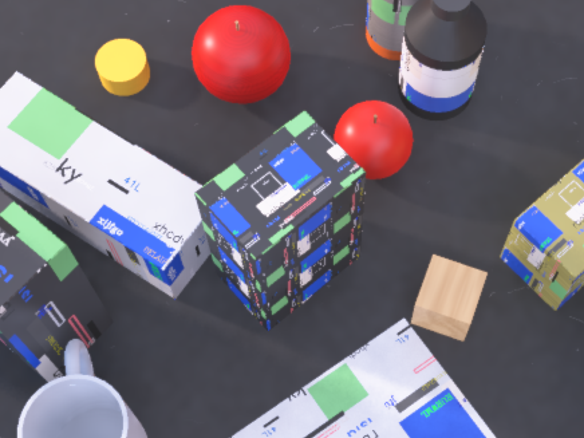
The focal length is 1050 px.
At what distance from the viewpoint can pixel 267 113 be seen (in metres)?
0.91

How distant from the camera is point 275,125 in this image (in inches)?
35.42

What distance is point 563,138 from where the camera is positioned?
886 millimetres

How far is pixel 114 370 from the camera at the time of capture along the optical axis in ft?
2.68

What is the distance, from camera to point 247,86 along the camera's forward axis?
0.86 metres

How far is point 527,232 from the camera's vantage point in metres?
0.77

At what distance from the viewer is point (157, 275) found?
806 mm

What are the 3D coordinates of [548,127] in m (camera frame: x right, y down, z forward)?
(0.220, -0.078, 0.890)

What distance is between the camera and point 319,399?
2.632 ft

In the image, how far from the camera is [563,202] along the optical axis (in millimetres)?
778
